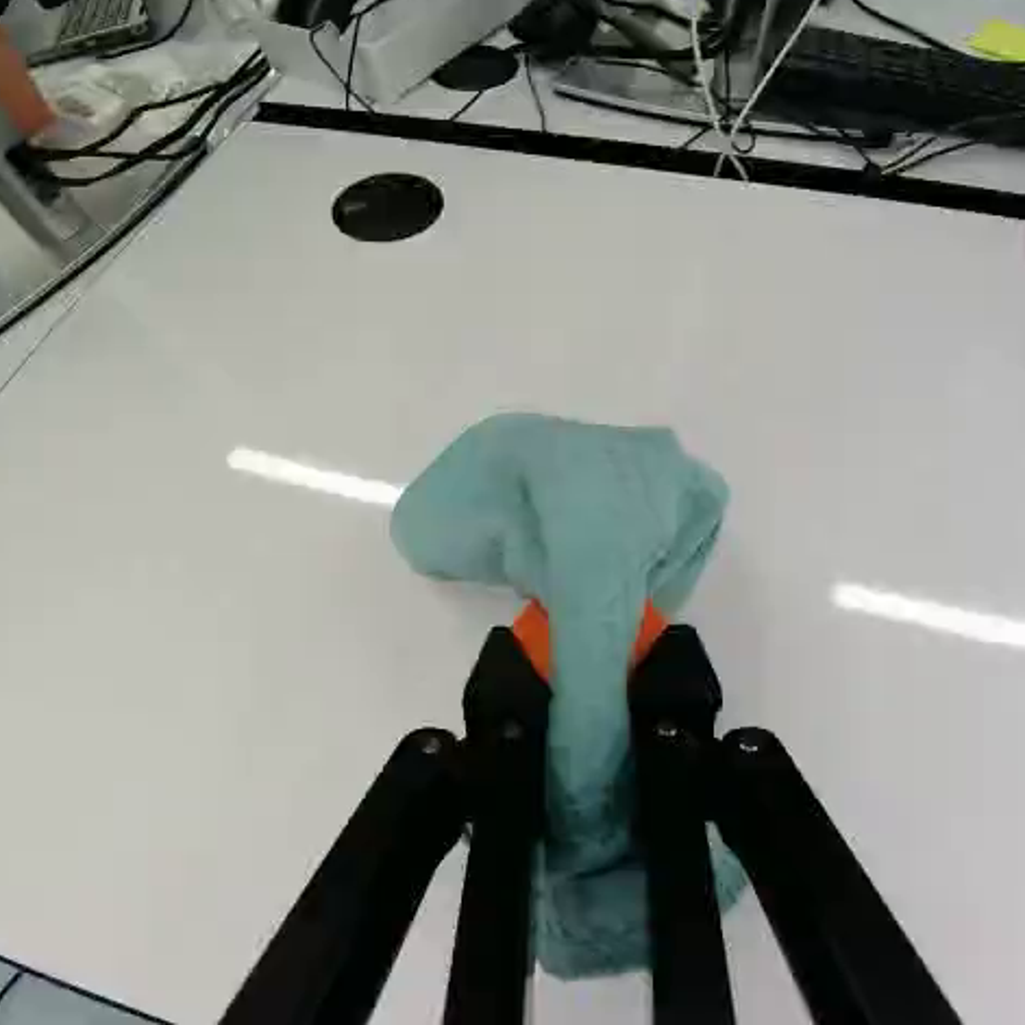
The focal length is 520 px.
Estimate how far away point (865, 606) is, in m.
0.274
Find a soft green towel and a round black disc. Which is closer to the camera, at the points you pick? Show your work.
Soft green towel: at (597, 519), depth ≈ 14.1 cm
Round black disc: at (388, 207), depth ≈ 41.9 cm
Depths: 14.1 < 41.9
Answer: soft green towel
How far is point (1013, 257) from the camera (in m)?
0.394
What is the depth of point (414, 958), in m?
0.209
